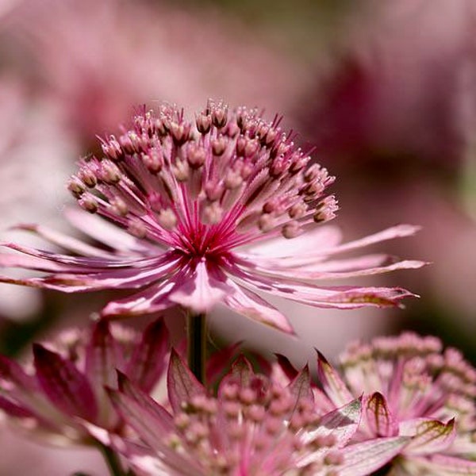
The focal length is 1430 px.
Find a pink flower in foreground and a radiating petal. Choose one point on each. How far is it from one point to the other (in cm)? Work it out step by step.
Pink flower in foreground: pixel (243, 430), depth ~ 9.5 cm
Radiating petal: pixel (64, 384), depth ~ 10.5 cm
Difference across the image ~ 1.3 cm
Depth difference = 10.5 - 9.5 = 1.0 cm
Straight-line distance = sqrt(difference across the image**2 + depth difference**2) = sqrt(1.3**2 + 1.0**2) = 1.6 cm
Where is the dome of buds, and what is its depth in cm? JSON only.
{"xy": [204, 180], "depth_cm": 11.0}
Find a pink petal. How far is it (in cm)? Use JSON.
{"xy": [64, 240], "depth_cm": 11.7}
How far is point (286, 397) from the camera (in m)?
0.096
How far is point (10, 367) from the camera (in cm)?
10.6
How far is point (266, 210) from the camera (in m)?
0.109
